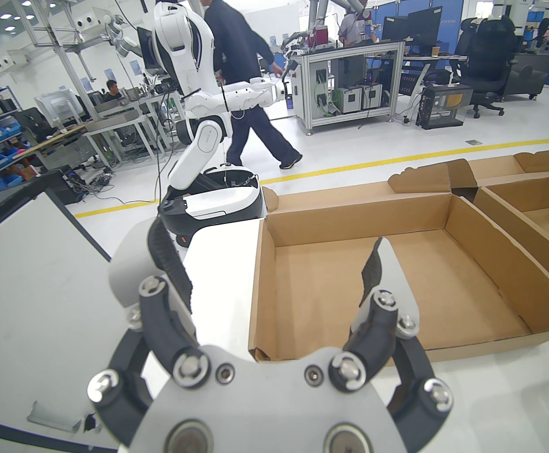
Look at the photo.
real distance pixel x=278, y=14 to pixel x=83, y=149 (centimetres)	442.4
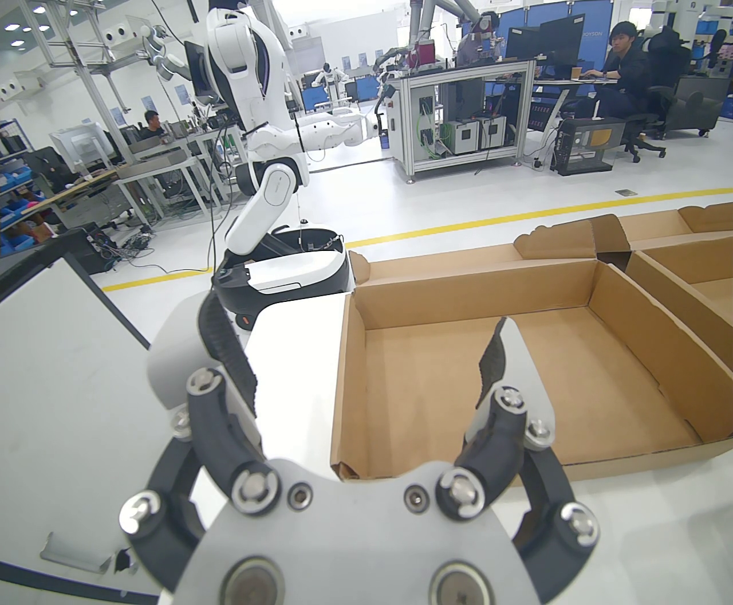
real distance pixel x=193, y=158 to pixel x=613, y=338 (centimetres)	359.7
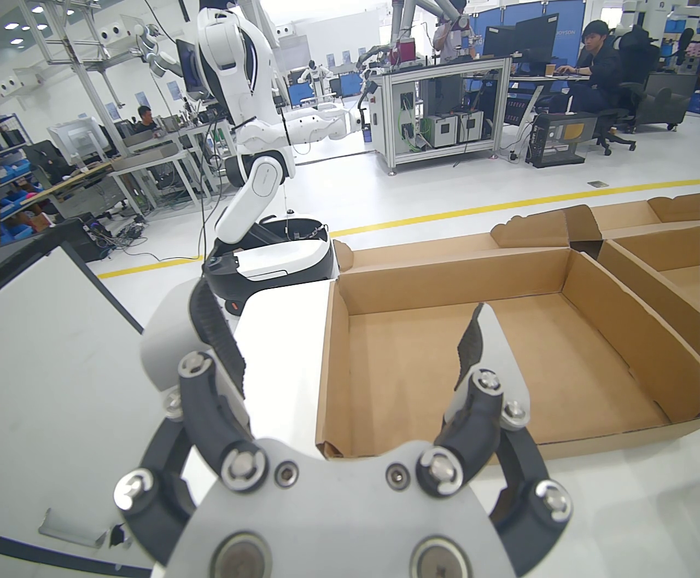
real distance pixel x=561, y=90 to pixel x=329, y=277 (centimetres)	346.8
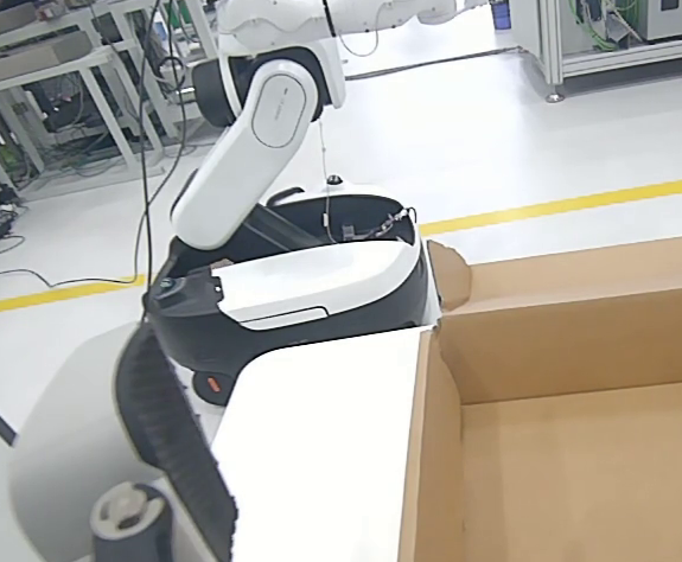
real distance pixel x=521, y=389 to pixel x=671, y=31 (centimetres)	298.0
